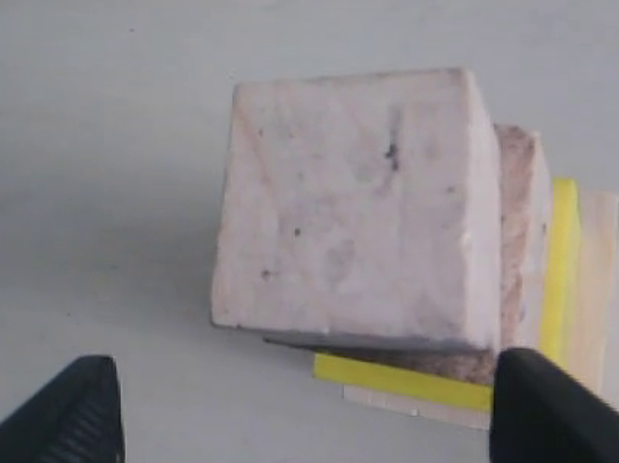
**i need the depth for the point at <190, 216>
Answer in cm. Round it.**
39 centimetres

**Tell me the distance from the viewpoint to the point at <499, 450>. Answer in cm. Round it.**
10 centimetres

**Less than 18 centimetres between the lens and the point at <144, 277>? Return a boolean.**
false

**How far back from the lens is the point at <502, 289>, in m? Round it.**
0.14 metres

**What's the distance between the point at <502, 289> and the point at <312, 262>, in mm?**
44 millimetres

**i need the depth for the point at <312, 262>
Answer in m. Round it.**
0.11 metres

